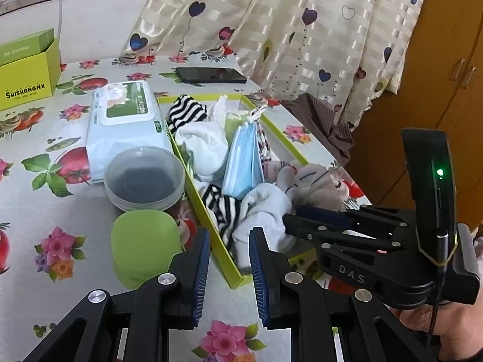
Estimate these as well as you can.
Measuring each object's horizontal distance from the right edge of the image, which is closer, the wet-wipe pack or the blue face mask? -> the blue face mask
If the image were rotated 90 degrees clockwise, would the blue face mask be above or below the green-lidded jar? -> below
If this photo were flipped upside down, would the phone appear above the green-lidded jar? -> no
Which way in the image would the wet-wipe pack need to slide to cover the phone, right or left? -> right
